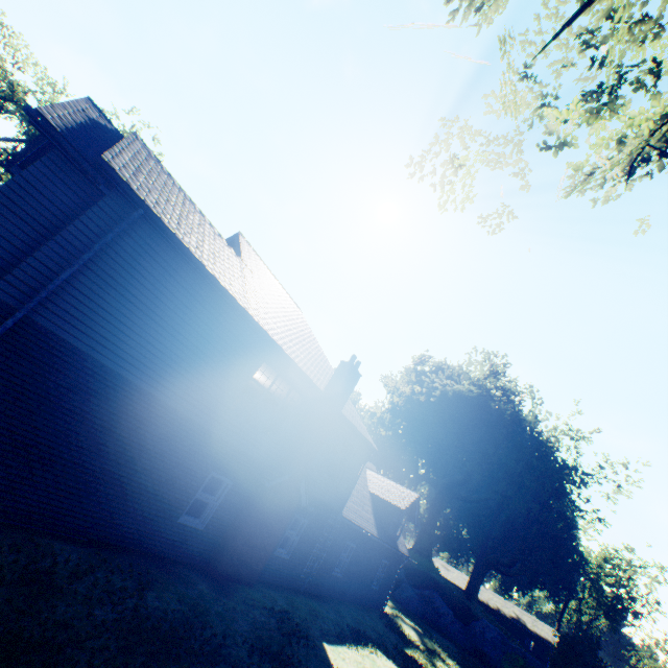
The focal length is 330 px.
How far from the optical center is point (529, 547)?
4503 centimetres

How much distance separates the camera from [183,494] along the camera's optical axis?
9.91m

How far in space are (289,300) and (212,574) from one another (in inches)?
473

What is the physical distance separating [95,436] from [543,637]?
237 ft

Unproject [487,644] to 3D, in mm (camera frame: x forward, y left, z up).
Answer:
(26828, -12366, -24942)

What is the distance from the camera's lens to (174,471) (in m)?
9.61

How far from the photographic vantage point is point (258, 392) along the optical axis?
69.1 ft

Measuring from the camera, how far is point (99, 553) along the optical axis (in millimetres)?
7297

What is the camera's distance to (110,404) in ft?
26.7

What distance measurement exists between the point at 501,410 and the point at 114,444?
144 ft

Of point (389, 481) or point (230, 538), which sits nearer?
point (230, 538)

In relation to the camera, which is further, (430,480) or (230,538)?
(430,480)

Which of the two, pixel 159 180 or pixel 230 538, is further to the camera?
pixel 230 538

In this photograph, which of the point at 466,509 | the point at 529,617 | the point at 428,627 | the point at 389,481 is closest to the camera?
the point at 389,481

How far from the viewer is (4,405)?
22.1ft

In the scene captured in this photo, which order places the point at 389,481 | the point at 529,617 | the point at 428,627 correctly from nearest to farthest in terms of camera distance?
the point at 389,481
the point at 428,627
the point at 529,617

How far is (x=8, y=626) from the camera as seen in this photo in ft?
16.5

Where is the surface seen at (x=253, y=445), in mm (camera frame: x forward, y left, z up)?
(11594, 2808, -3859)

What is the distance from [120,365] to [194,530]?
5824 millimetres

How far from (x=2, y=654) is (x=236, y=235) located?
1429 centimetres

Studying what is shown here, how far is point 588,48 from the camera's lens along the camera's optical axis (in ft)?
9.64

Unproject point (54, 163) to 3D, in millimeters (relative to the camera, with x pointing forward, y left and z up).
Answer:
(7188, 6008, 3672)

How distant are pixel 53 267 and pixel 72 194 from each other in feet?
5.89
